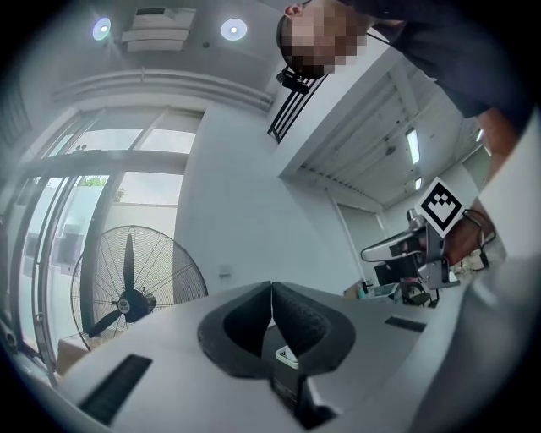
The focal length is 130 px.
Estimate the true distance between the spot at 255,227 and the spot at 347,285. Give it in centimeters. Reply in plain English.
The vector from the spot at 255,227 to the spot at 347,285 has a length of 154.5 cm.
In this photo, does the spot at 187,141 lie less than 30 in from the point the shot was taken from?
No.
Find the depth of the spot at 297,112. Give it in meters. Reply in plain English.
From the viewpoint of this photo, the spot at 297,112 is 1.819 m away.
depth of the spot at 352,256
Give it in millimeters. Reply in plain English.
The distance between the lens and the spot at 352,256 is 1906 mm.
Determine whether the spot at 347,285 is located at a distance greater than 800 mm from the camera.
Yes.
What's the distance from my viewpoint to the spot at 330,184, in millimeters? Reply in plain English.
From the viewpoint of this photo, the spot at 330,184 is 2478 mm away.
